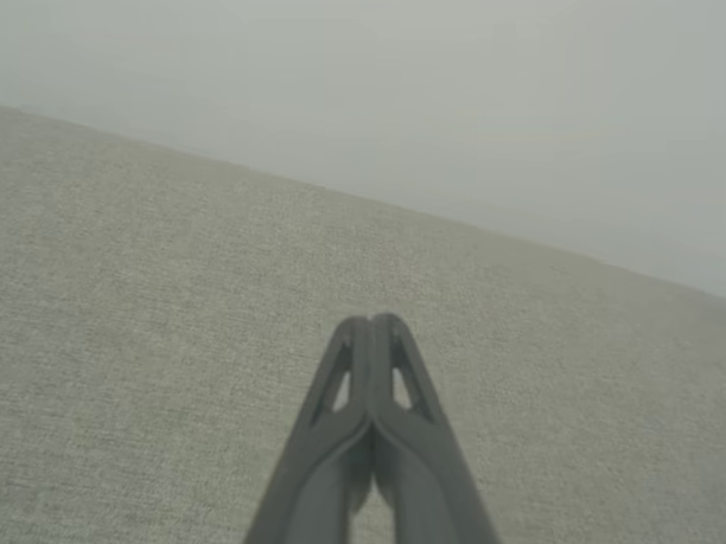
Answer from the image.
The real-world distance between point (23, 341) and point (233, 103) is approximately 45.5 cm.
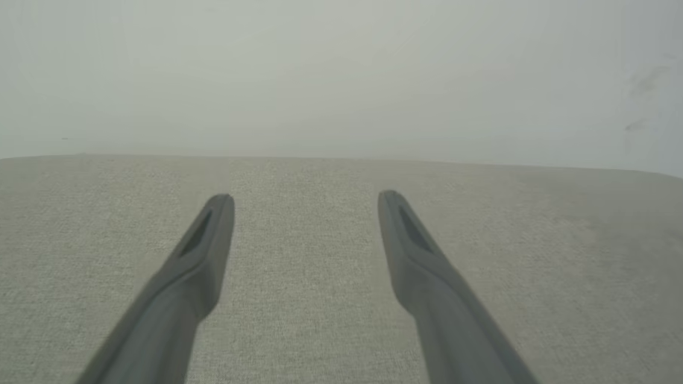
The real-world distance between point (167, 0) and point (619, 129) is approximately 90.7 cm.
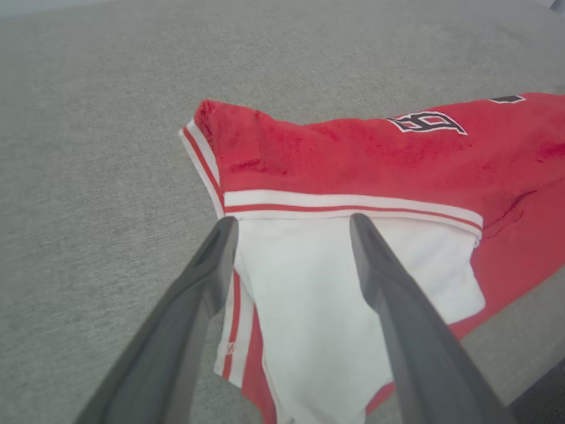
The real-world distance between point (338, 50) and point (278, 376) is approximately 28.8 cm.
